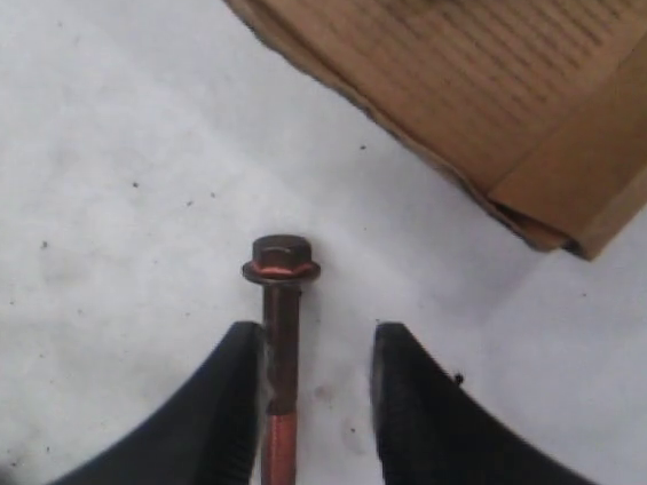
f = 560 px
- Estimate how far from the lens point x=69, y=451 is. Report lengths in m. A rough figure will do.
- 0.16 metres
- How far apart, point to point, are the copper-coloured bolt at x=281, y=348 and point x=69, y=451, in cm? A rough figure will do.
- 7 centimetres
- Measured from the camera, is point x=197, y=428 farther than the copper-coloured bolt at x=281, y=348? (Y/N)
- N
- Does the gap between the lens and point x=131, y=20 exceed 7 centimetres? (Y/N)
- Y
